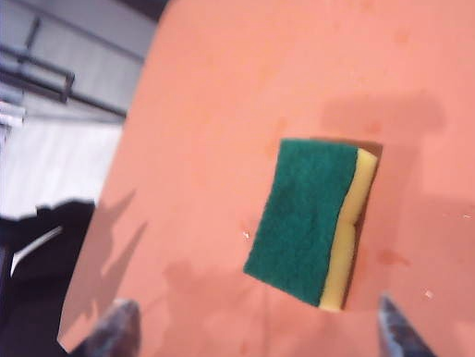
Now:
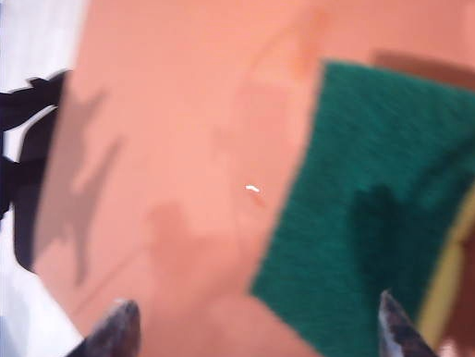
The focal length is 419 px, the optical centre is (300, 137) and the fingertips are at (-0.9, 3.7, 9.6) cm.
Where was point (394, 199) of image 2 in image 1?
[316, 201]
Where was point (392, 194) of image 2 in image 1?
[316, 199]
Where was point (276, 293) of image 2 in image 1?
[258, 266]
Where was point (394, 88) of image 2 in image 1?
[313, 147]
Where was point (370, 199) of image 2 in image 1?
[305, 205]
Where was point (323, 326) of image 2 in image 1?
[285, 274]
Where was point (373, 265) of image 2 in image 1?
[308, 236]
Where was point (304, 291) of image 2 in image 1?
[273, 260]
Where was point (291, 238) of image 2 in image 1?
[266, 234]
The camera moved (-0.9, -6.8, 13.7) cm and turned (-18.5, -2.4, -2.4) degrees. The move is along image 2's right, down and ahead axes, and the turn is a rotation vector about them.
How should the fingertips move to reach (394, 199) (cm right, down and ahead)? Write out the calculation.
Same point in image 1: (316, 201)
Lens distortion: small
With the camera's turn undone = (316, 201) rotated by (18.5, 2.4, 2.4) degrees = (334, 66)
Parallax in y = 66 - 199 = -133 px
Pixels from centre = 66 - 137 = -71 px
Depth = (focal length * move down - pixels from centre * move ahead) / parallax = (419 * (-6.8) - (-71) * 13.7) / (-133) = (-2849.2 - (-972.7)) / (-133) = -1876.5 / (-133) = 14.1 cm
Right of the camera = (x - centre x) * depth / focal length = (394 - 300) * 14.1 / 419 = 3.2 cm
Down from the camera = (y - centre y) * depth / focal length = (199 - 137) * 14.1 / 419 = 2.1 cm
Offset = (right, down, depth) - fingertips = (3.2, 2.1, 14.1) - (-0.9, 3.7, 9.6) = (4.1, -1.6, 4.5) cm
Between the fingers? no
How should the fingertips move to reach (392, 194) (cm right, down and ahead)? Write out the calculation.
Same point in image 1: (316, 199)
Lens distortion: small
With the camera's turn undone = (316, 199) rotated by (18.5, 2.4, 2.4) degrees = (334, 64)
Parallax in y = 64 - 194 = -130 px
Pixels from centre = 64 - 137 = -73 px
Depth = (focal length * move down - pixels from centre * move ahead) / parallax = (419 * (-6.8) - (-73) * 13.7) / (-130) = (-2849.2 - (-1000.1)) / (-130) = -1849.1 / (-130) = 14.2 cm
Right of the camera = (x - centre x) * depth / focal length = (392 - 300) * 14.2 / 419 = 3.1 cm
Down from the camera = (y - centre y) * depth / focal length = (194 - 137) * 14.2 / 419 = 1.9 cm
Offset = (right, down, depth) - fingertips = (3.1, 1.9, 14.2) - (-0.9, 3.7, 9.6) = (4.0, -1.8, 4.6) cm
Between the fingers? no
